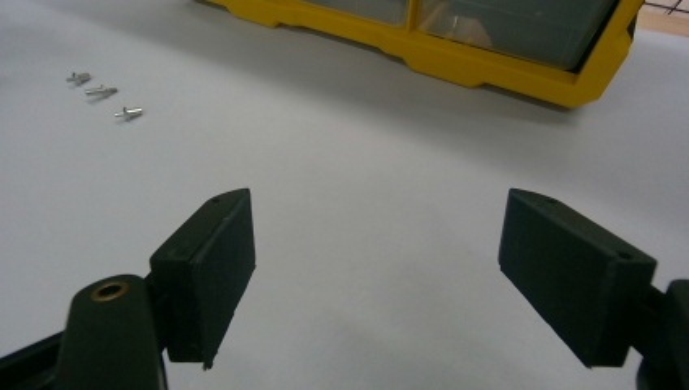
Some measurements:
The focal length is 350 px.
Which is nearest the camera out of the surface at <511, 83> and the surface at <533, 177>? Return JSON.
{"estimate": "surface at <533, 177>"}
Depth to the surface at <363, 78>, please. Measure in inches. Return JSON.
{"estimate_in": 10.8}
How much more remote from the camera is the surface at <340, 91> than the surface at <192, 359>, in inches? Return JSON.
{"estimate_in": 7.6}
Does the surface at <93, 186> or the surface at <478, 371> sit farther from the camera? Return JSON.
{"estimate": "surface at <93, 186>"}
